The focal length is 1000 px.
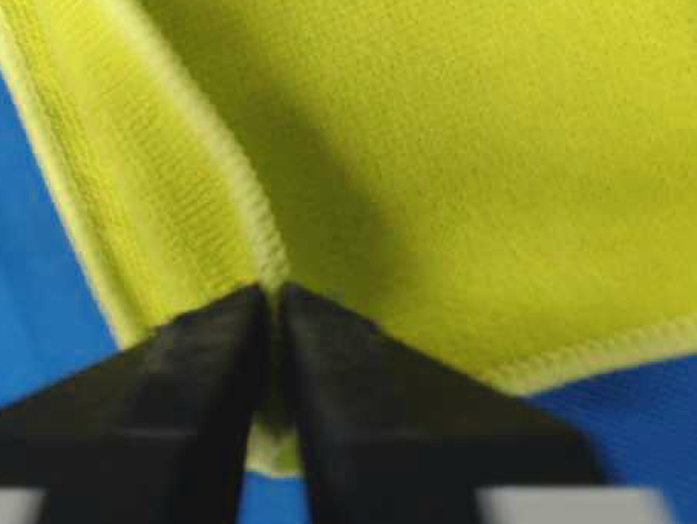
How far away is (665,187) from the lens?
19.0 cm

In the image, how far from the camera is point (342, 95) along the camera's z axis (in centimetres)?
18.9

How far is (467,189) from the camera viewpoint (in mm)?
189

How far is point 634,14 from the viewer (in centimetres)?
19.0

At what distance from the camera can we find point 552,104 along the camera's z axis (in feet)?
0.623

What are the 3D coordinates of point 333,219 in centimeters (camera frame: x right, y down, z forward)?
(-0.3, -0.8, 18.8)

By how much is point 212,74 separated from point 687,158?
9.0 cm

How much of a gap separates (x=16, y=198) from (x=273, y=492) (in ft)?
0.276

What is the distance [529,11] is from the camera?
7.50 inches

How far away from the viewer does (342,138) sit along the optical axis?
0.189 meters

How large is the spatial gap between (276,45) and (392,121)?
0.027 metres

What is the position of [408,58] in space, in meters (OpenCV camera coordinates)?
(0.011, -0.038, 0.190)

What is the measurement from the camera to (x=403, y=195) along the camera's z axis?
0.189 metres

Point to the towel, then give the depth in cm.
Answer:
[495, 85], 19.0 cm
